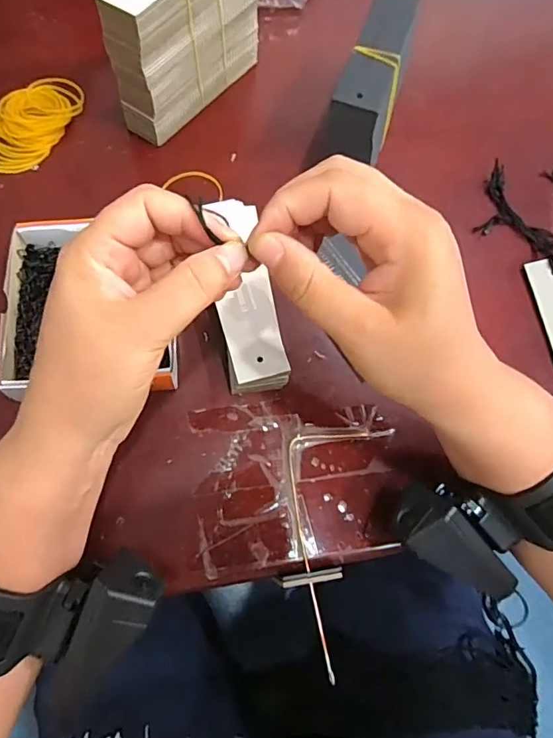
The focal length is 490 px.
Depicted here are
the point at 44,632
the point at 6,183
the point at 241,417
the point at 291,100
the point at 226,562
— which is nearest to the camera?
the point at 44,632

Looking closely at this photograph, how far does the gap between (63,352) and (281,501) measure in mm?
158

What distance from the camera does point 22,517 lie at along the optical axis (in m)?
0.192

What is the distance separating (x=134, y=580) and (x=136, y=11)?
0.310m

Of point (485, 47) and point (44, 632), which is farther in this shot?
point (485, 47)

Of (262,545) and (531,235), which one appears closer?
(262,545)

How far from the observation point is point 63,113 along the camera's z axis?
1.191 ft

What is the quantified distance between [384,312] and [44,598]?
19.1cm

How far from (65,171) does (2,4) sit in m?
0.200

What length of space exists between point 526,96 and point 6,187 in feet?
1.406

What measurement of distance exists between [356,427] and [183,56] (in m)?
0.278

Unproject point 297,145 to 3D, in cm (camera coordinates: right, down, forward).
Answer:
(1.6, -17.7, 37.8)

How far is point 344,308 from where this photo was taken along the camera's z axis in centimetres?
19.5

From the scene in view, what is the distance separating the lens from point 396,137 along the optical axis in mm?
391

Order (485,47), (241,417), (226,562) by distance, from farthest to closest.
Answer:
(485,47)
(241,417)
(226,562)

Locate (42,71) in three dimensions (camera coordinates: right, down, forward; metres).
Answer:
(-0.206, -0.261, 0.402)

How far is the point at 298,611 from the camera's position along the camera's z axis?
487mm

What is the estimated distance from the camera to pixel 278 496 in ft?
0.957

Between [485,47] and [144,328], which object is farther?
[485,47]

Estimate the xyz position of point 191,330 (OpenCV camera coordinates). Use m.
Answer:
(-0.055, -0.026, 0.314)

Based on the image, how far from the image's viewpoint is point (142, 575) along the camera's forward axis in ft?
0.763

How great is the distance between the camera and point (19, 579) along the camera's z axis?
7.87 inches

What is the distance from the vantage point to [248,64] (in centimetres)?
40.1
